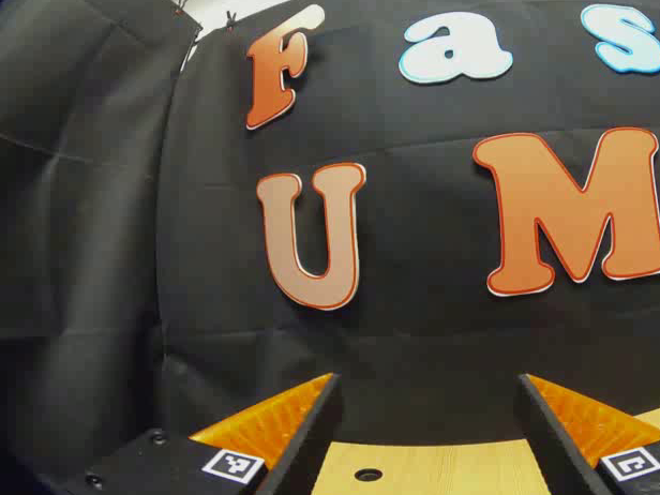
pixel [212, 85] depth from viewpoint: 941 millimeters
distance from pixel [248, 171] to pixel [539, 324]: 779 millimeters
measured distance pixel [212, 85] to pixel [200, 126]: 174 millimeters
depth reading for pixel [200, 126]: 920 millimeters
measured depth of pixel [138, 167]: 881 millimeters
